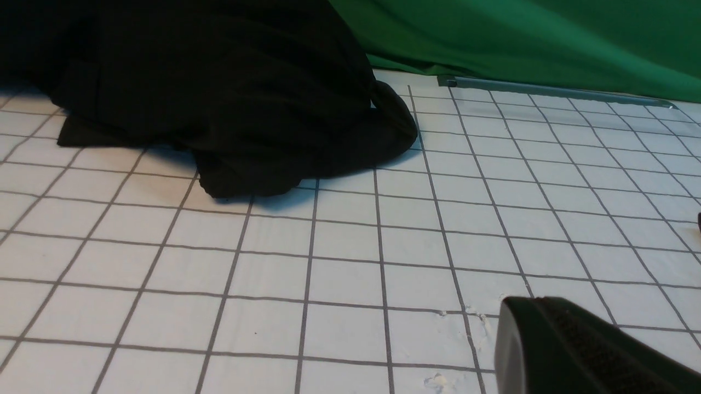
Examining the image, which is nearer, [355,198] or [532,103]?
[355,198]

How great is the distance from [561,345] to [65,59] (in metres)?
0.454

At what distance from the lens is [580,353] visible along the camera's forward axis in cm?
9.0

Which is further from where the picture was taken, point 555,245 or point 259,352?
point 555,245

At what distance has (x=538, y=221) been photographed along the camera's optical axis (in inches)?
15.29

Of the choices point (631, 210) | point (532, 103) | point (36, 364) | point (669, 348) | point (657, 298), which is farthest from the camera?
point (532, 103)

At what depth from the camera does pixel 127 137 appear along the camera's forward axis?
0.414 metres

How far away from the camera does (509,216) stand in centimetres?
39.0

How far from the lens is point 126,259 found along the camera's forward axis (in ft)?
1.015

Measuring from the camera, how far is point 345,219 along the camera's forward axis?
364 millimetres

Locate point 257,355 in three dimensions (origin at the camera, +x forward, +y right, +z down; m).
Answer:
(0.262, -0.050, 0.081)

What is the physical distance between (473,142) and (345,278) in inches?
9.22

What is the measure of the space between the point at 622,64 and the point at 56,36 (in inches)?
23.89

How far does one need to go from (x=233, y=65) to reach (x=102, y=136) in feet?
0.425

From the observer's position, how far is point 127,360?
0.252m

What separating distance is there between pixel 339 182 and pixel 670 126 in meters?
0.406

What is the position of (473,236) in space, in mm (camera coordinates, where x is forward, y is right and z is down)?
(365, 89, 25)

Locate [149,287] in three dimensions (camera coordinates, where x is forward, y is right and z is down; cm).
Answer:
(29.2, -11.9, 5.0)

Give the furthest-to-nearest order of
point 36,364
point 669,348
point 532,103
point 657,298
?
point 532,103, point 657,298, point 669,348, point 36,364

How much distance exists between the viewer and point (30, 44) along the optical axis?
0.426 metres

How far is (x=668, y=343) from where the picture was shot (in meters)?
0.302

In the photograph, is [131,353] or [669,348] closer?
[131,353]

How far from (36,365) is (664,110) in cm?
66.4
